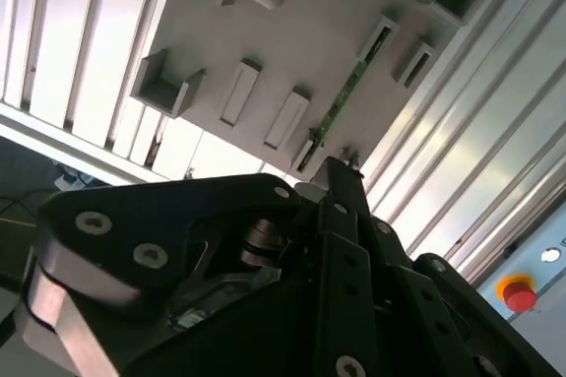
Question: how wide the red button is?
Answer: 29 mm

